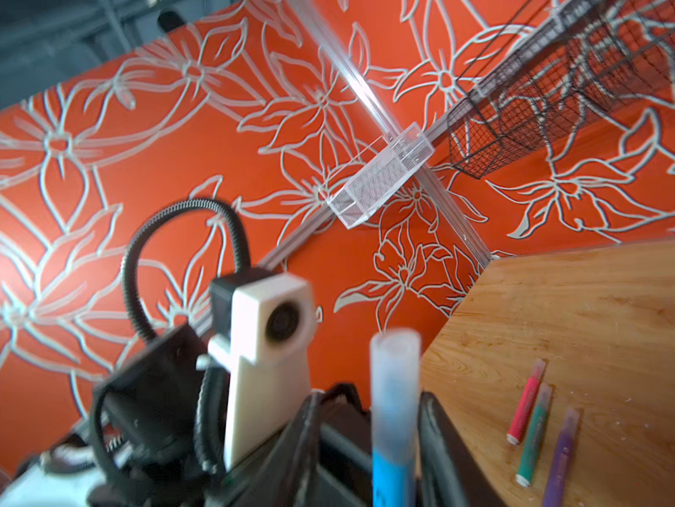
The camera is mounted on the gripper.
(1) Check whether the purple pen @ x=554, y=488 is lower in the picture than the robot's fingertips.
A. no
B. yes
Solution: B
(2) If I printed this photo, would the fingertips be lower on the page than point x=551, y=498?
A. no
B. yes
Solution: A
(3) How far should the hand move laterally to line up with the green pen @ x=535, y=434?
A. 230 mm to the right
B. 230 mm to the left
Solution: A
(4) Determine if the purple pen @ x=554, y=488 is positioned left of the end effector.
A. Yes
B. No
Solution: B
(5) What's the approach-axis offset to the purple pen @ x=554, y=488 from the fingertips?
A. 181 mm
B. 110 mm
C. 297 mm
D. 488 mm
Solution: B
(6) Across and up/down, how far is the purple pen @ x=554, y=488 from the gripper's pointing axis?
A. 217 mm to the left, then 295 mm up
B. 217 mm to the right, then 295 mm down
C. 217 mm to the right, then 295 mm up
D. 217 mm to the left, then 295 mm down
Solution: B
